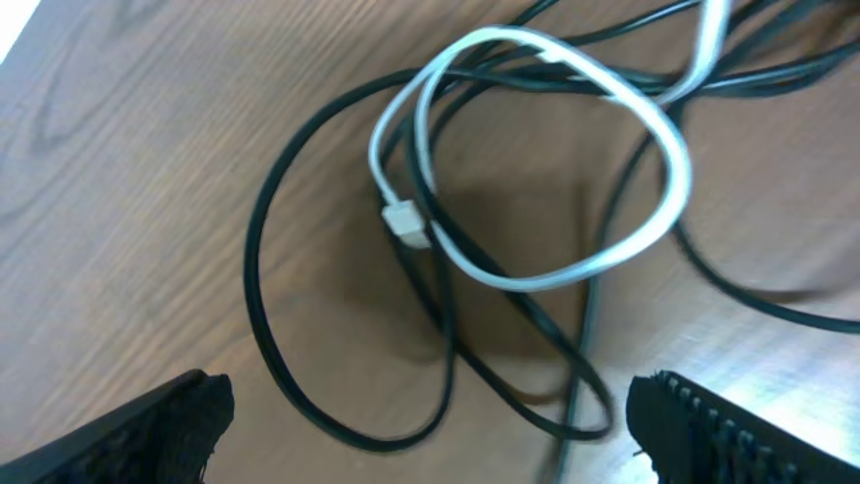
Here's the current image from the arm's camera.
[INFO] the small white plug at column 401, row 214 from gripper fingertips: 109 mm
